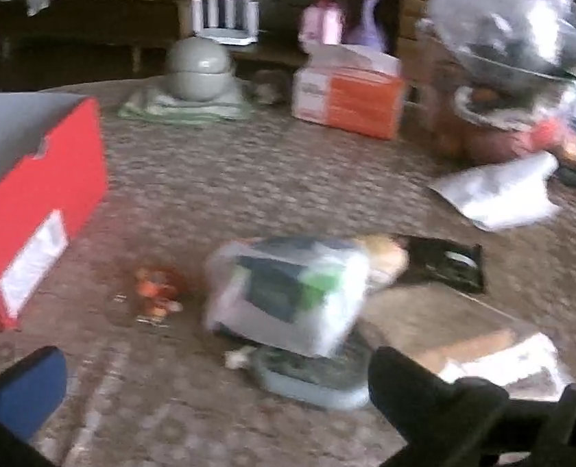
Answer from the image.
Operator: What's the 3D distance the spot at pixel (184, 306) to the spot at pixel (85, 270)? Use millimetres.
Robot: 96 mm
Operator: How far into the scene is the spot at pixel (27, 227), counting from the camera? Use millimetres.
Robot: 353 mm
Operator: From the camera's point of view, is the spot at pixel (85, 270) or the spot at pixel (187, 199) farther away?
Robot: The spot at pixel (187, 199)
Operator: The spot at pixel (413, 9) vs the spot at pixel (184, 306): is the first one farther from the camera? Yes or no?
Robot: Yes
